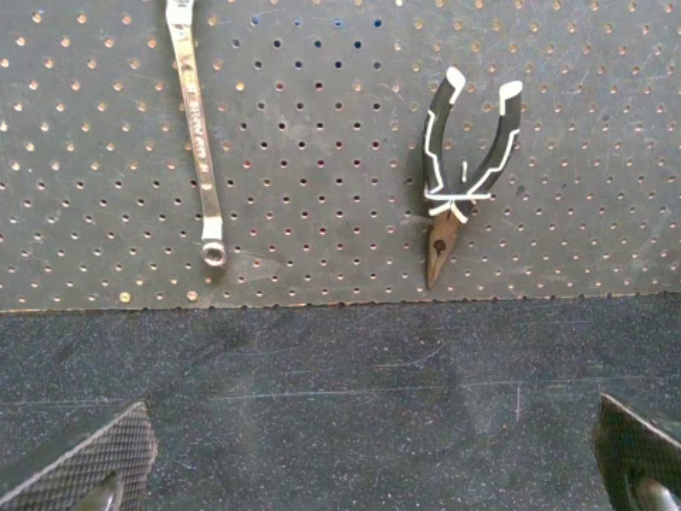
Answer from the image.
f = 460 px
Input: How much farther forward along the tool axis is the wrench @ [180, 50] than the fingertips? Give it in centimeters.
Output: around 22.1 cm
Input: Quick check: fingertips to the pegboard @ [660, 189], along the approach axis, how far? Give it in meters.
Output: around 0.285 m
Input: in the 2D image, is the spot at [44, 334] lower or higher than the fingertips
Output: higher
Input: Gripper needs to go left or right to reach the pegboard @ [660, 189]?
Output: right
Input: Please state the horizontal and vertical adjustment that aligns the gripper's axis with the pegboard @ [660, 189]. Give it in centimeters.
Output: 21.4 cm right, then 3.8 cm down
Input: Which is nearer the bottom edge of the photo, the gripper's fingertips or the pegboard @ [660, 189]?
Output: the gripper's fingertips
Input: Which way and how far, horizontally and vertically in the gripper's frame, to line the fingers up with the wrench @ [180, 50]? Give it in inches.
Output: 4.8 in left, then 2.5 in up
